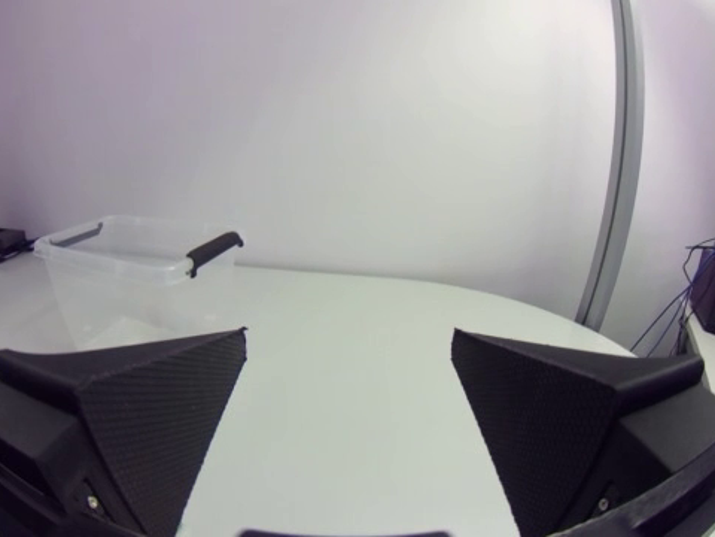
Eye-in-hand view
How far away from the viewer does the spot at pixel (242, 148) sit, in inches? 28.2 in.
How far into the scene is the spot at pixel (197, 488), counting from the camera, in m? 0.244 m.
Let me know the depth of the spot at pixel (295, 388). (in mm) 412 mm.
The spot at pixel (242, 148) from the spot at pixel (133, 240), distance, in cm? 35.4 cm.
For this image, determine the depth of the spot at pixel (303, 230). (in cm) 78.8 cm.
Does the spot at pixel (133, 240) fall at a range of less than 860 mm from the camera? Yep.
